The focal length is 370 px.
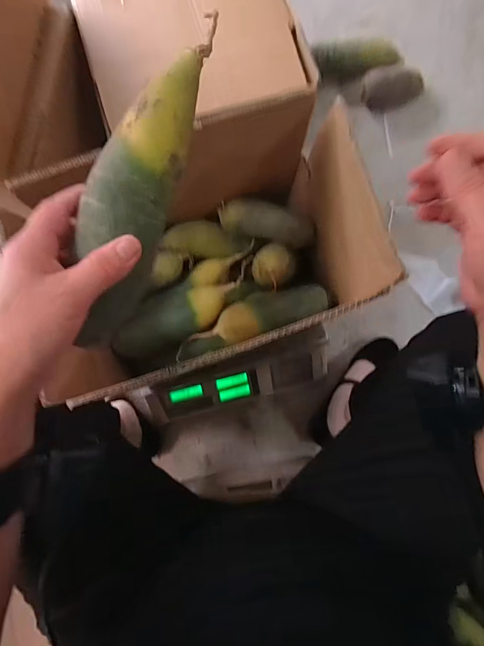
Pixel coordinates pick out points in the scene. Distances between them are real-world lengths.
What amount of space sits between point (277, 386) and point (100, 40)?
2.133 feet

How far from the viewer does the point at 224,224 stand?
20.34 inches

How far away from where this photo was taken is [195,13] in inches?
23.24

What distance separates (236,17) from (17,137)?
1.292 feet

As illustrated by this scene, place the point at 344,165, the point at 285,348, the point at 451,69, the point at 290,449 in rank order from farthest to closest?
the point at 451,69 > the point at 290,449 > the point at 285,348 > the point at 344,165

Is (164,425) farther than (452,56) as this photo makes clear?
No

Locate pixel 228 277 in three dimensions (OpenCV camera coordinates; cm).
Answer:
(-1.9, -6.7, 53.6)

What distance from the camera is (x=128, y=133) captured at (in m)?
0.234

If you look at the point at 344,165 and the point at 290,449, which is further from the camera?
the point at 290,449

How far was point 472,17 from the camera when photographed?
83.9 centimetres

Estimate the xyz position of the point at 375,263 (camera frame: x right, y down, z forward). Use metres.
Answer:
(0.138, -0.062, 0.377)

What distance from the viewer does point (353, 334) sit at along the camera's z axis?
0.739 m

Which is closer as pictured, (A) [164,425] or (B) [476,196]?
(B) [476,196]

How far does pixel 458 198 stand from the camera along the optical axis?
23.8cm

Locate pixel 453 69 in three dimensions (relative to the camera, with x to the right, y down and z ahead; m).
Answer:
(0.485, -0.582, 0.839)

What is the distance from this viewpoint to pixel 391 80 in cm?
74.2

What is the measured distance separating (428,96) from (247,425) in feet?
2.634

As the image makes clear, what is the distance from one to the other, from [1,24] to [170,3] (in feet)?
0.852

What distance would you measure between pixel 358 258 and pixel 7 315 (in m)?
0.341

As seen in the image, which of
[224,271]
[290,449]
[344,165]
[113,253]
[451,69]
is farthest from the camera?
[451,69]

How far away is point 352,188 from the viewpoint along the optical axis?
38.2 centimetres

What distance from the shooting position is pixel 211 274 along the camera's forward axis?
53.1 centimetres

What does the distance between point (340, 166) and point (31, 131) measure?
18.23 inches
